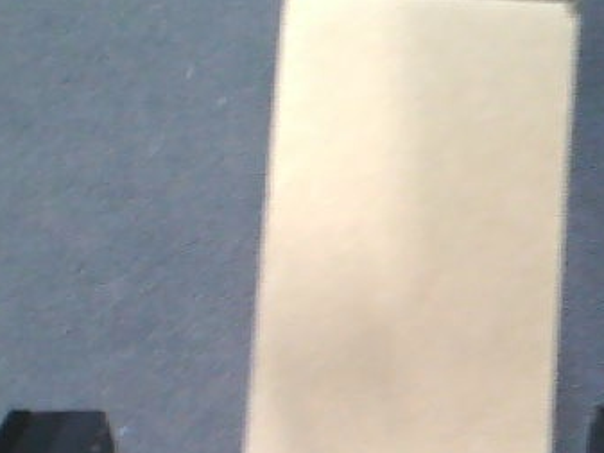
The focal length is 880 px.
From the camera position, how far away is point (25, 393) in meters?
0.325

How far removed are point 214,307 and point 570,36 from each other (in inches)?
7.29

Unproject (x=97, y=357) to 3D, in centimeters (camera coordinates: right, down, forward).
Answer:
(-7.3, 4.7, 32.1)

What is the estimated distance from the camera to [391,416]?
6.25 inches

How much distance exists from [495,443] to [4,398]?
0.222 metres

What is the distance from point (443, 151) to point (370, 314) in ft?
0.108

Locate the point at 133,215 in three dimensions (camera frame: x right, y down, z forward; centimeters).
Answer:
(-6.0, -0.4, 32.1)

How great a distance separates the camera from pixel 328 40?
0.547ft

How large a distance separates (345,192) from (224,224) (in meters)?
0.158

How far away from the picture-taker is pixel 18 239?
0.328 m

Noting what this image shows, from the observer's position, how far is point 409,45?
0.165m

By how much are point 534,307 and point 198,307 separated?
17.7 centimetres

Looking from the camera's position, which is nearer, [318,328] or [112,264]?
[318,328]

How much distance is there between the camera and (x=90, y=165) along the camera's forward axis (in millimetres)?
325

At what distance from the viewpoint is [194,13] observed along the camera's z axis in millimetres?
325

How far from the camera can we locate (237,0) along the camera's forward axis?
324 mm

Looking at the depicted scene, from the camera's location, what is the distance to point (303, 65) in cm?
16.7

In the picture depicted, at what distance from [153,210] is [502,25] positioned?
18.4cm

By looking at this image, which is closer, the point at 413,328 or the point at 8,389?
the point at 413,328

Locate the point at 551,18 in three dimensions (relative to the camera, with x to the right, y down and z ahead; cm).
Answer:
(4.6, -3.8, 16.2)

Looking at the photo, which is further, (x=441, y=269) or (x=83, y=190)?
(x=83, y=190)
